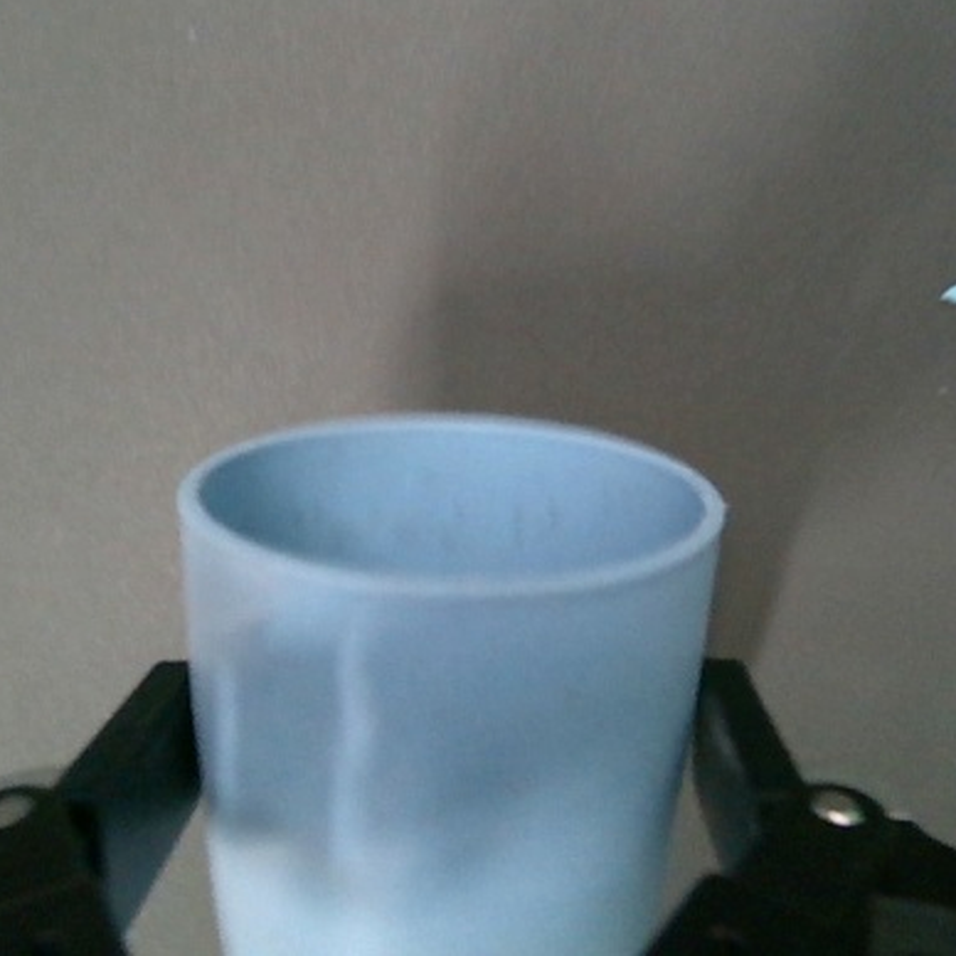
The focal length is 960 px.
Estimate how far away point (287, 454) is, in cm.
16.4
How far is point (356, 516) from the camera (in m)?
0.173
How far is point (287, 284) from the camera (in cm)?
20.4
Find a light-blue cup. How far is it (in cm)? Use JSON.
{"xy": [449, 609], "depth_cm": 10.6}
